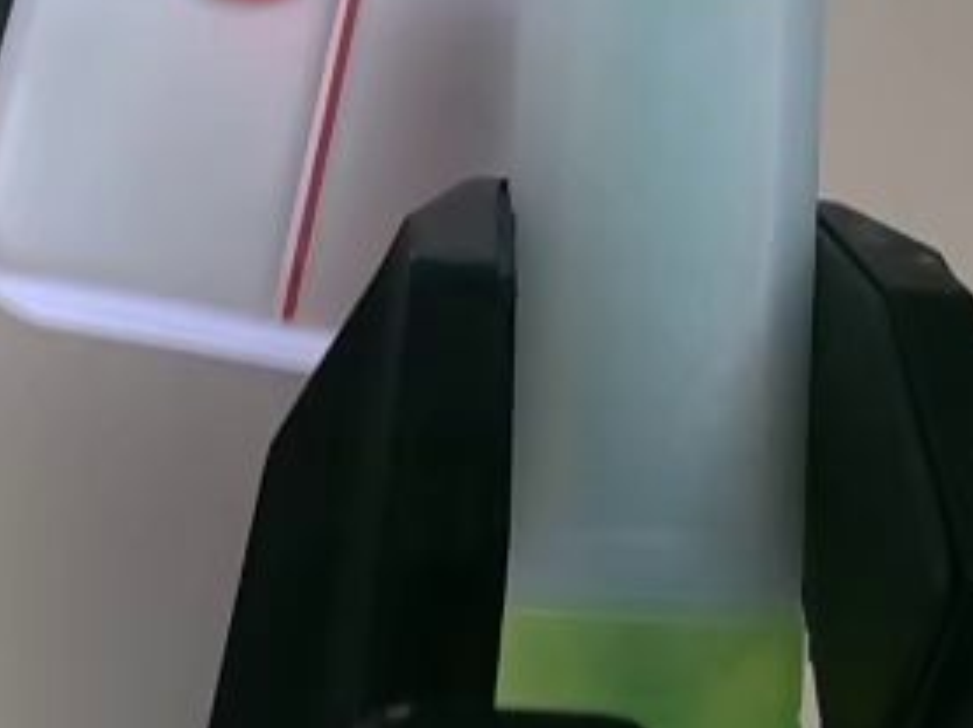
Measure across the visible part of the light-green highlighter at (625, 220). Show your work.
Actual span ~ 2.3 cm
Opposite edges: (514, 217), (812, 227)
Apparent span = sqrt((812 - 514)**2 + (227 - 217)**2) = 298 px
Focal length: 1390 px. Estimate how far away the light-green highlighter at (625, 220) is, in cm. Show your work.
Distance = focal length * actual span / apparent span = 1390 * 2.3 / 298 = 10.7 cm
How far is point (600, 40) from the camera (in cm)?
10.5
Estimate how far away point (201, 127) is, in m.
0.19
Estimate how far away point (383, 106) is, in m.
0.19
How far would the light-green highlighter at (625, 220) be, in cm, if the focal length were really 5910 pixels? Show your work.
Distance = focal length * actual span / apparent span = 5910 * 2.3 / 298 = 45.6 cm
